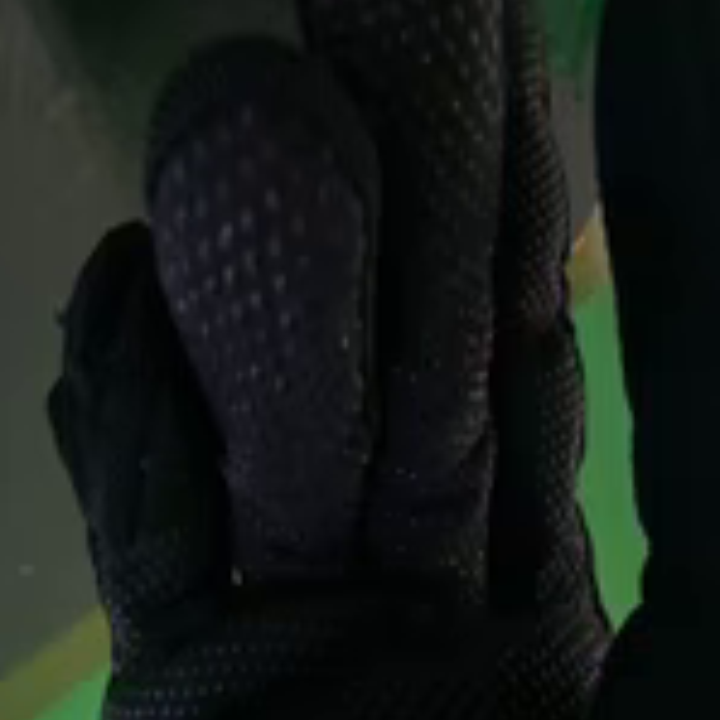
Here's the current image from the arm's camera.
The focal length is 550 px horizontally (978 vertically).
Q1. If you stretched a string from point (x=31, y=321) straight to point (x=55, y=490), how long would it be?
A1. Around 3 in.

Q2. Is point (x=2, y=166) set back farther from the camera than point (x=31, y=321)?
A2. No.

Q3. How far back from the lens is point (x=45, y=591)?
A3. Around 10 in.

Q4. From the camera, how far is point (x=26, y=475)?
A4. Around 7 in.

